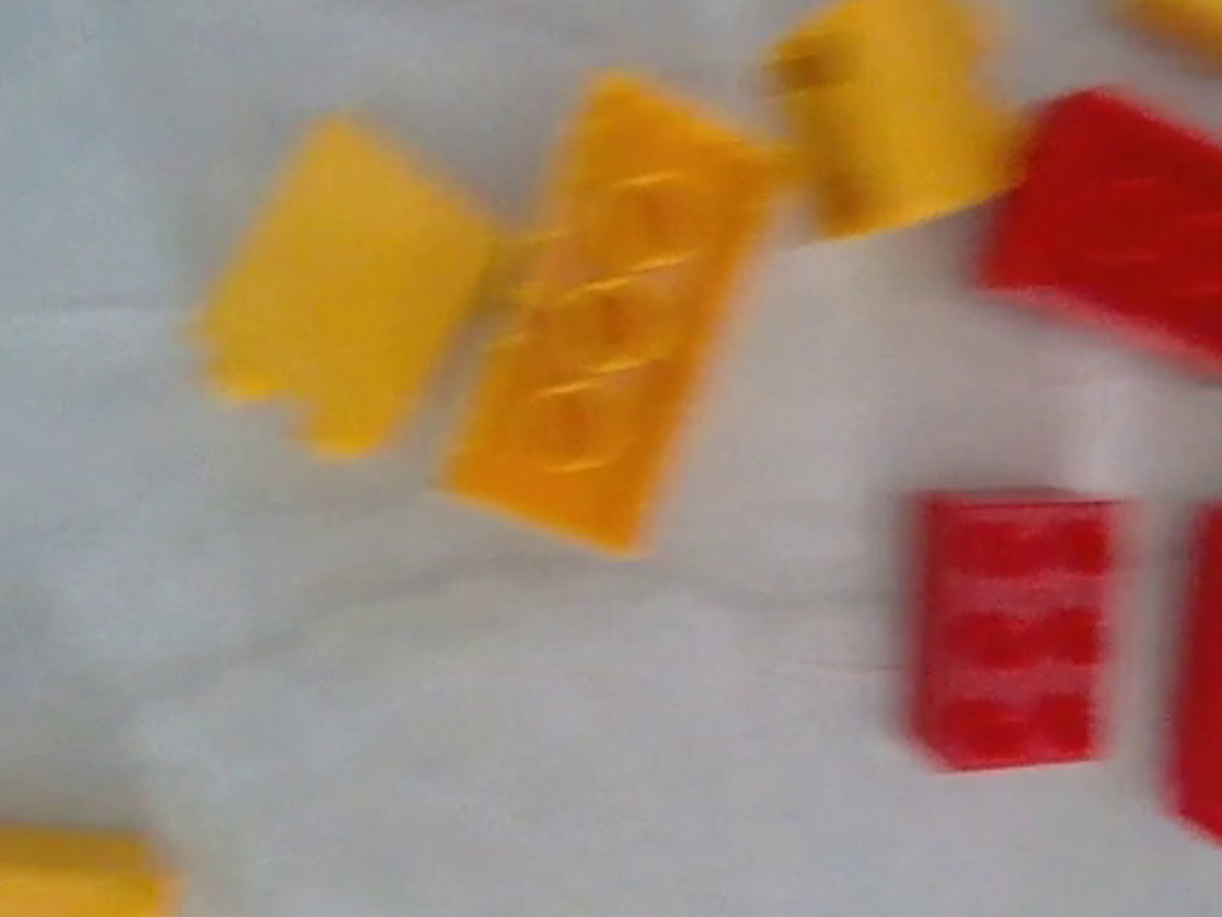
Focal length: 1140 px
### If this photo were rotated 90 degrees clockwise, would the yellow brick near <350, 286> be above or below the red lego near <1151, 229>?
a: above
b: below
a

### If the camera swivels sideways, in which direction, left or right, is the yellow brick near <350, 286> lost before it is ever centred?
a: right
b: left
a

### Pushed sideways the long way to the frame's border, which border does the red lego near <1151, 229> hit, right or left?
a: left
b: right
a

